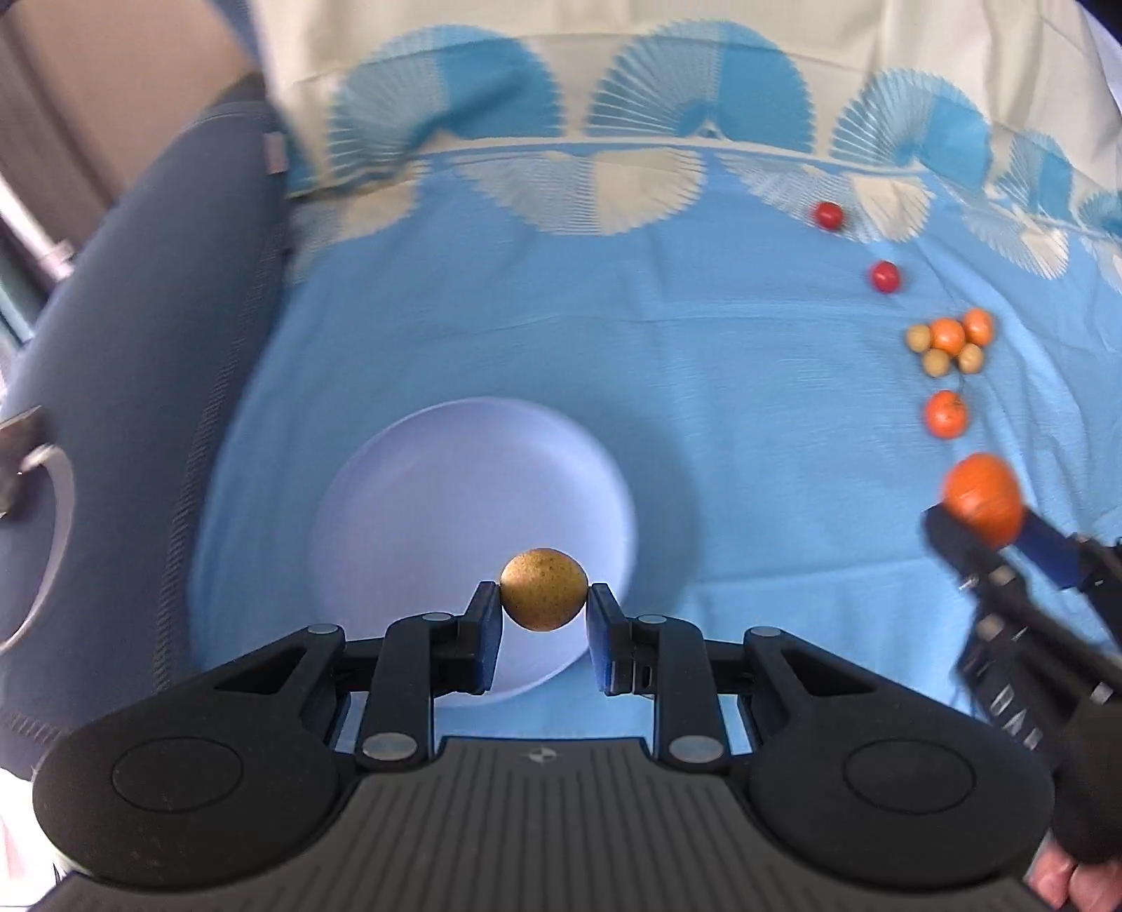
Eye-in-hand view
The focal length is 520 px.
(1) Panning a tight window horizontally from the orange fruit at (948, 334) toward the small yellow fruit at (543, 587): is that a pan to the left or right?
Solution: Left.
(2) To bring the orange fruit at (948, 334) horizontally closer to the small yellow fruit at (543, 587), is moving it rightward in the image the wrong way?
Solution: Yes.
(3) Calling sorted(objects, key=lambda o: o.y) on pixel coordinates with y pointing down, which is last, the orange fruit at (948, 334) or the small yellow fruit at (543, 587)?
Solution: The small yellow fruit.
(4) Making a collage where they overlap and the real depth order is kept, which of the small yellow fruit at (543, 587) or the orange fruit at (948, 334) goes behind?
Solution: The orange fruit.
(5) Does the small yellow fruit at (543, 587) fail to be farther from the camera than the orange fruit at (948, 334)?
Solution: Yes.
